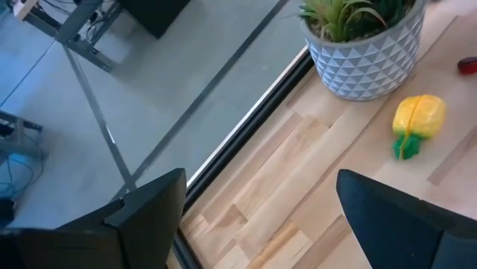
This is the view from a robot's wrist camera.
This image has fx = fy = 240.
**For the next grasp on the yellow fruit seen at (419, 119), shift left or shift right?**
Right

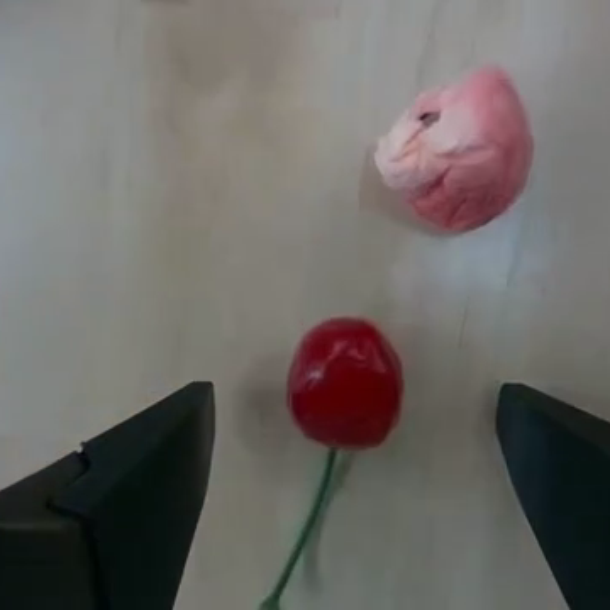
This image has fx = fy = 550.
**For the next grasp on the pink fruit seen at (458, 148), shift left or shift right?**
Right

